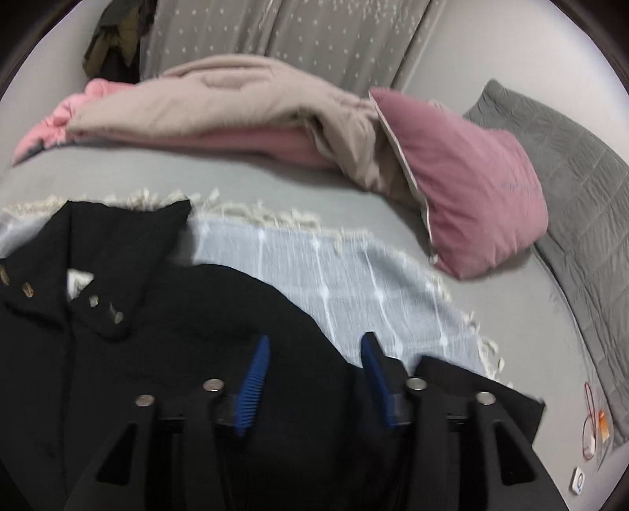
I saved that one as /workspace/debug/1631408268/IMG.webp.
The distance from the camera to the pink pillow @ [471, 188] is 12.1 in.
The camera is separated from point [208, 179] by 11.5 in.
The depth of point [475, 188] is 12.1 in.
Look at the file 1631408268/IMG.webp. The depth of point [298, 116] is 12.8 in.
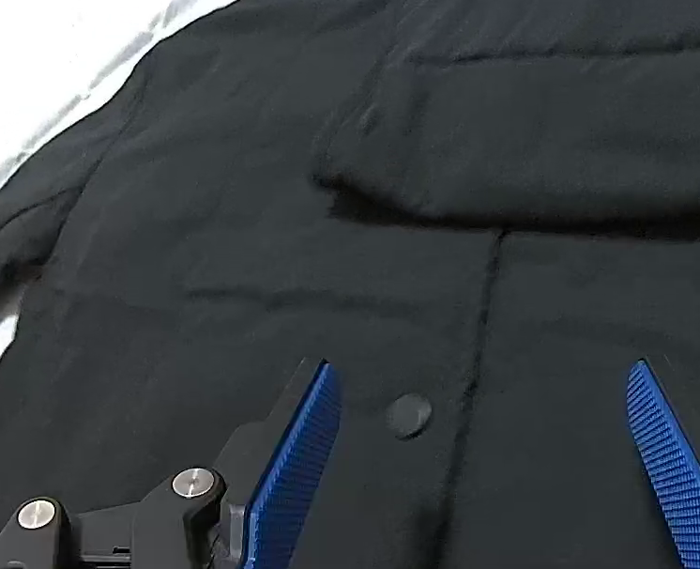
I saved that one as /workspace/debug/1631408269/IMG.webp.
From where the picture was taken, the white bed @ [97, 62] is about 23.2 in away.
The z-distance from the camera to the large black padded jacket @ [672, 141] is 6.5 in.
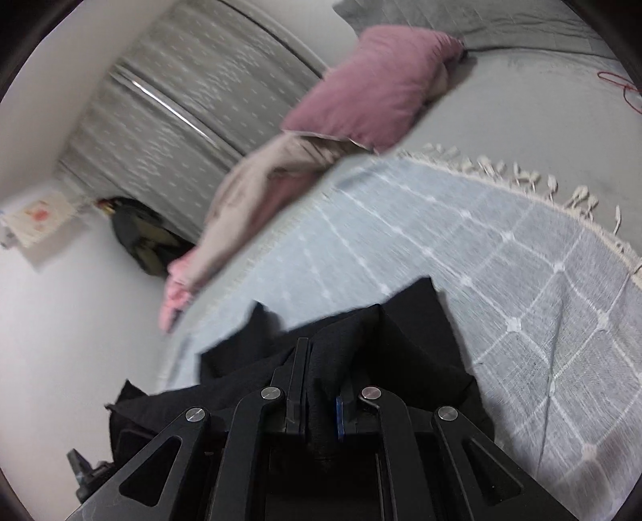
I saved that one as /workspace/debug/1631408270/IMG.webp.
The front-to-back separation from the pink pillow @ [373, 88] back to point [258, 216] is 11.7 in.
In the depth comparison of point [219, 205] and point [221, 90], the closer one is point [219, 205].
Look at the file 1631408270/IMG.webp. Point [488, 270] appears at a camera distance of 8.0 in.
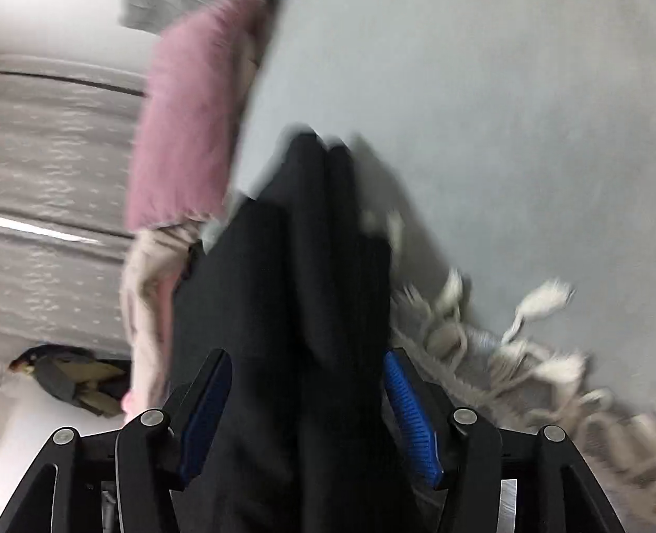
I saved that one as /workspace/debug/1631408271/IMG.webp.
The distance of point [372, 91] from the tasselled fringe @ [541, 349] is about 8.4 in.
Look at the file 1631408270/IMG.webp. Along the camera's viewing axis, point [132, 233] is 65.3 in out.
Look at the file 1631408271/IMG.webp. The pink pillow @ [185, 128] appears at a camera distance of 24.0 in.
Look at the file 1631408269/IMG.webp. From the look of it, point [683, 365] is 5.7 in from the camera.
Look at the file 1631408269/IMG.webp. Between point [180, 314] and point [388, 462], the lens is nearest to point [388, 462].
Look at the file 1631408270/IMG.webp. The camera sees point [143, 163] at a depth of 66.0 in.
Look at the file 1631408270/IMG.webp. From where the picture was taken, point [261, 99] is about 67.8 in away.
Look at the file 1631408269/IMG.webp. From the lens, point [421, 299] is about 7.9 in away.
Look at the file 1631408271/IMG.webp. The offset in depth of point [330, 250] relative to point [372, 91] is -2.8 in.
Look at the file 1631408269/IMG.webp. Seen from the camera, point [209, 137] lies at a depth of 13.0 in.
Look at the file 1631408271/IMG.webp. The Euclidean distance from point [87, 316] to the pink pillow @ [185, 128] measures 84.9 in.
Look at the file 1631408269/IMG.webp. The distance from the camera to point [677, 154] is 6.4 in.
